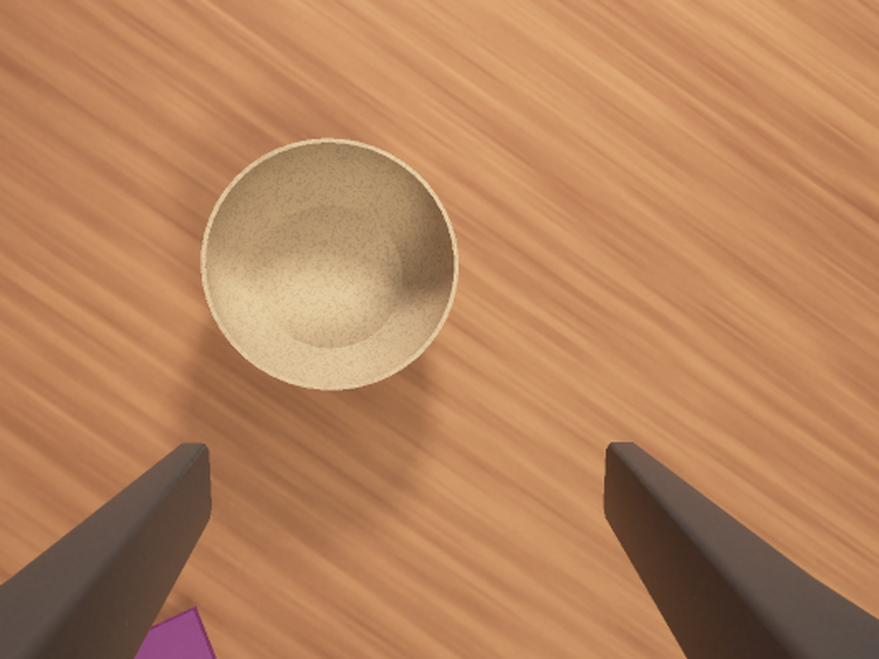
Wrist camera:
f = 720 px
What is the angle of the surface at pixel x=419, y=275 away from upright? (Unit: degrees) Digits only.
45
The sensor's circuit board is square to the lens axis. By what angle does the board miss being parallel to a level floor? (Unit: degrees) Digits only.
12
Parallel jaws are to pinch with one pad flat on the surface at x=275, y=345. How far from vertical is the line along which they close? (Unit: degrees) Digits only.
45
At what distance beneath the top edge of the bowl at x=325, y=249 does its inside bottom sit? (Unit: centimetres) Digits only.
2.7
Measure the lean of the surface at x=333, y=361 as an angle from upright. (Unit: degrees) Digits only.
46
